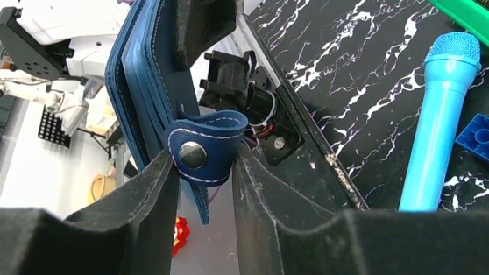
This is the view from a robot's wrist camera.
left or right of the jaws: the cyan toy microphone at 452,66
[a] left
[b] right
[b] right

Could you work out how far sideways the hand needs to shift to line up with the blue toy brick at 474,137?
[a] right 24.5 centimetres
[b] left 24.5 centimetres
[a] right 24.5 centimetres

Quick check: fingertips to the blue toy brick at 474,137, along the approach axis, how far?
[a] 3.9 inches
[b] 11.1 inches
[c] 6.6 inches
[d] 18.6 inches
[a] 3.9 inches

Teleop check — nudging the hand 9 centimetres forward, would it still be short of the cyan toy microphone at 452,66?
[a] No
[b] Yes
[b] Yes

